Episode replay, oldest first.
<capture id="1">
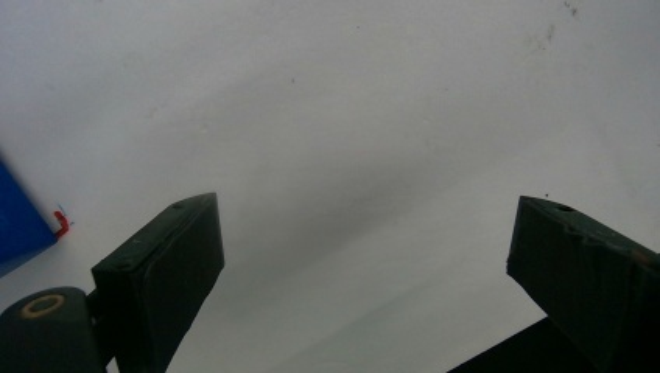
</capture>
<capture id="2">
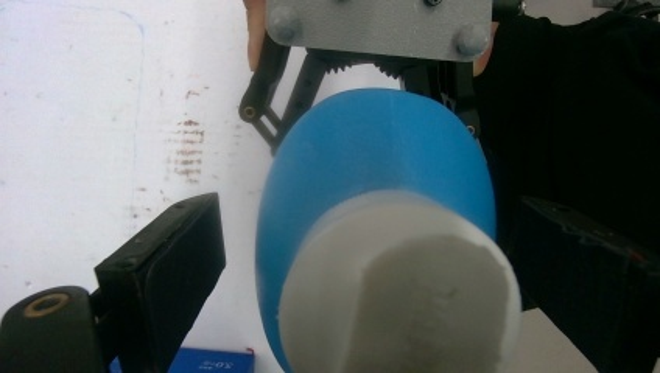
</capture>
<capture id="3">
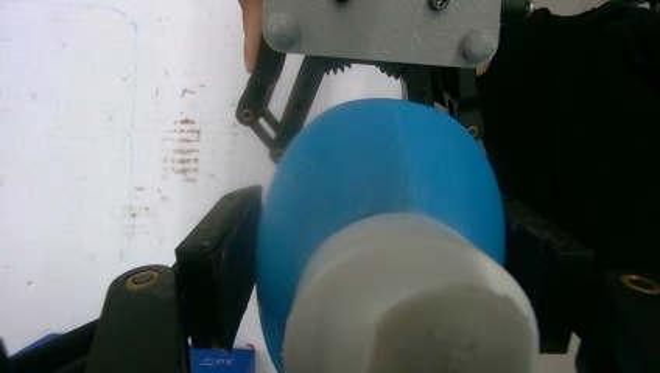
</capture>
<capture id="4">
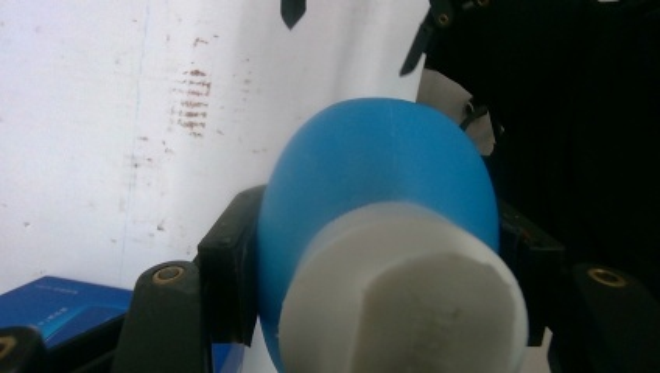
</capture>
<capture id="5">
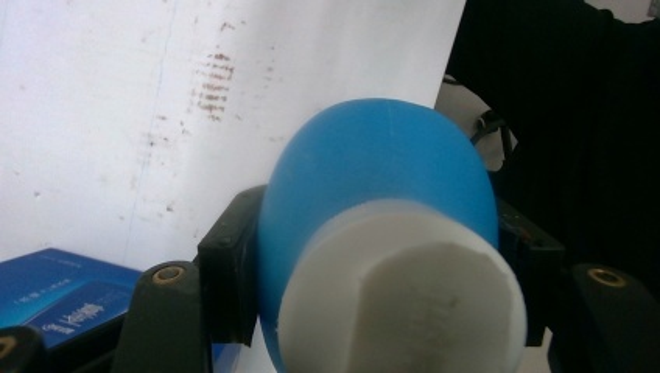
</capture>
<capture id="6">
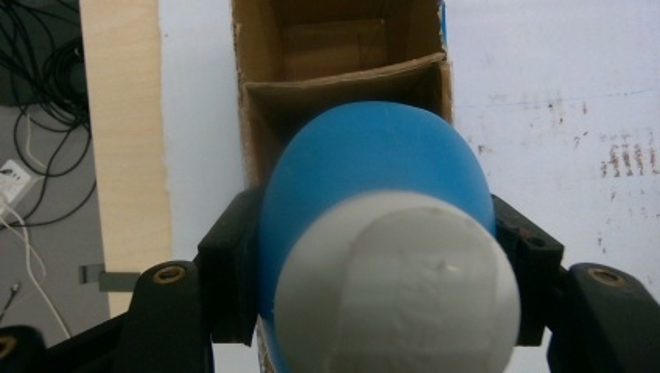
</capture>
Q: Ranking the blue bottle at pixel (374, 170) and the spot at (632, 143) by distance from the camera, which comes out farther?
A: The spot at (632, 143).
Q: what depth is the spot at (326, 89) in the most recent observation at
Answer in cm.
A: 16.6 centimetres.
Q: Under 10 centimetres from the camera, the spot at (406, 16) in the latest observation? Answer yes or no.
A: No.
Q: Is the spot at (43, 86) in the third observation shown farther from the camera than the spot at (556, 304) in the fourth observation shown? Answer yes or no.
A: Yes.
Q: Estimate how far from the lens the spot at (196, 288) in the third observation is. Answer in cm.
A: 7.3 centimetres.
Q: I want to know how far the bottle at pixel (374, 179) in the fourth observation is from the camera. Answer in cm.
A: 7.1 centimetres.
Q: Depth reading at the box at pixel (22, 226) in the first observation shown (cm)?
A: 12.9 centimetres.
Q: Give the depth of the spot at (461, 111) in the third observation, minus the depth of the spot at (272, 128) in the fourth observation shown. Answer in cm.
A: -23.2 centimetres.
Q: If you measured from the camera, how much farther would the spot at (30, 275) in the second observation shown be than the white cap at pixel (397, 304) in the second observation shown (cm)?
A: 32.5 centimetres.
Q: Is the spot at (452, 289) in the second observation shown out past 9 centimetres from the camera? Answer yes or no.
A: No.
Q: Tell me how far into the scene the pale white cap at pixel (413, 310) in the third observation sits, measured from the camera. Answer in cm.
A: 4.7 centimetres.
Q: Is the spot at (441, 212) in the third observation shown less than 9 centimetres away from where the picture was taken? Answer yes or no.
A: Yes.
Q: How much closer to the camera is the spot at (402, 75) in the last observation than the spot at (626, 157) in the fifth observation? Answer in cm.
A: 20.0 centimetres.
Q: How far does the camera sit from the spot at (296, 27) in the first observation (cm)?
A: 13.3 centimetres.
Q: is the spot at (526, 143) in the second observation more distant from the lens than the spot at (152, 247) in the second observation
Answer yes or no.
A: Yes.
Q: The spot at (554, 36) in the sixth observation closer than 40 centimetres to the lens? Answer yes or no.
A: Yes.
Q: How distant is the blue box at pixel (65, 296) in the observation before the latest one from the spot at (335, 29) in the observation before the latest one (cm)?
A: 37.5 centimetres.
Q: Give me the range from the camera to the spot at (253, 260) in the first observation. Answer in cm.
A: 14.6 centimetres.
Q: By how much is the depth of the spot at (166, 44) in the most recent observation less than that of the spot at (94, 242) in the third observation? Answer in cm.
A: 6.9 centimetres.
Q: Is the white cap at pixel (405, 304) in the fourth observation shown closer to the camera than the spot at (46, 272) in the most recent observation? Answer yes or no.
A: Yes.
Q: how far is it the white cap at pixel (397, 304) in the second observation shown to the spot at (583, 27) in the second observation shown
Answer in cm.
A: 55.7 centimetres.
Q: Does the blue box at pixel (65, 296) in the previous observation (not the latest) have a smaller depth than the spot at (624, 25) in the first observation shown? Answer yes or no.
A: No.
